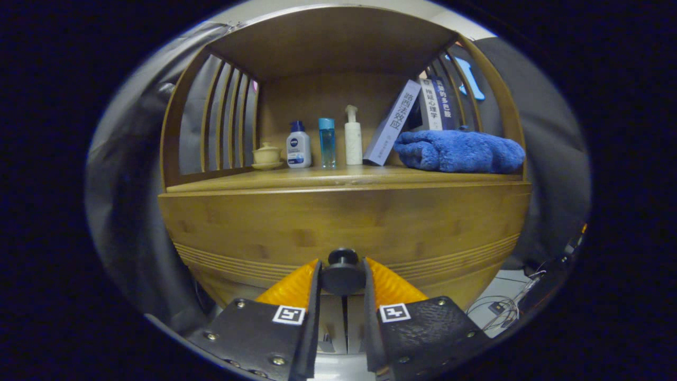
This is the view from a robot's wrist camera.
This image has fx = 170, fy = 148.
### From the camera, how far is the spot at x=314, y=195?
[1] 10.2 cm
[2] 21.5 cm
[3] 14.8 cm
3

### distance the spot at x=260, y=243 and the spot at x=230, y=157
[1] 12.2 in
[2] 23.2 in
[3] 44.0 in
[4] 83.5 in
1

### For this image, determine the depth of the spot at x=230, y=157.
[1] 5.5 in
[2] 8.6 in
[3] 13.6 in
3

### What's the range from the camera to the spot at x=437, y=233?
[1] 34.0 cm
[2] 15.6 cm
2

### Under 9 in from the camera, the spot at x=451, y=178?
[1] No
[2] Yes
2

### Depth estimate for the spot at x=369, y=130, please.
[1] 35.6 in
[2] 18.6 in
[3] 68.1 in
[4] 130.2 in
2

